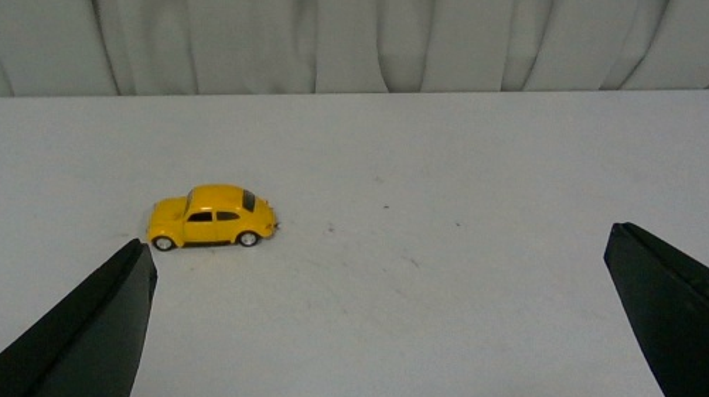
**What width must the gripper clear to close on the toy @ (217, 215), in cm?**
4.6cm

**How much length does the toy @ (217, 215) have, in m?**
0.097m

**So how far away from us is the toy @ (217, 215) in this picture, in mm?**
434mm

